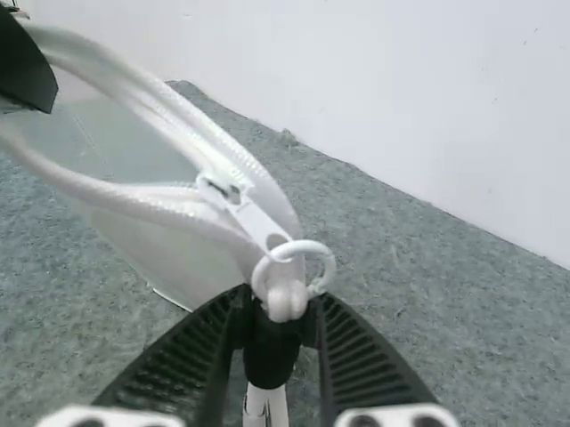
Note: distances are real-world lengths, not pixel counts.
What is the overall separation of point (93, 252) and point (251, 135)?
25.5 centimetres

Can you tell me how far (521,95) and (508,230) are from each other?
132 millimetres

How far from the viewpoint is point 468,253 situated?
359 millimetres

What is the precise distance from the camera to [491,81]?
37.1 cm

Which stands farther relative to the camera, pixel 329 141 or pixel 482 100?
pixel 329 141

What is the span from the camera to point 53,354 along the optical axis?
0.25 meters

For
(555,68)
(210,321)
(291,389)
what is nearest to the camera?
(210,321)

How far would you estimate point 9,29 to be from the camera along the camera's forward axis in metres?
0.12

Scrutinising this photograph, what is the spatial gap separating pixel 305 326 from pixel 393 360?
0.120 ft

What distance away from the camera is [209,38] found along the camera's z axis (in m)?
0.59

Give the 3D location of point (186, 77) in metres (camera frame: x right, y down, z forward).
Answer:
(-0.172, -0.221, 0.653)

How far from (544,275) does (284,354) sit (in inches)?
12.17

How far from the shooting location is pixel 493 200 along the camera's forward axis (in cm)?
41.1

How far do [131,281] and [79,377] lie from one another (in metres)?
0.08

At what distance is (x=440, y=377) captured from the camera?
259 millimetres

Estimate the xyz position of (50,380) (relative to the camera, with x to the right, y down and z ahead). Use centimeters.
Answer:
(-14.5, 9.9, 24.0)

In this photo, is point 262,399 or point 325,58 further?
point 325,58

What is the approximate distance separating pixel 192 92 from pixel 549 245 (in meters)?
0.51

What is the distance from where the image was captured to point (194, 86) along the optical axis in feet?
2.10

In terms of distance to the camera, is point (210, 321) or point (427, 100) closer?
point (210, 321)

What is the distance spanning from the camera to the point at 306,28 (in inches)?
18.71

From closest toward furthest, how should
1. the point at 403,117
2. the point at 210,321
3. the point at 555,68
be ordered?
the point at 210,321, the point at 555,68, the point at 403,117

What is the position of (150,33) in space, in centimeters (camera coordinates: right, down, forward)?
(-23.9, -30.3, 67.6)
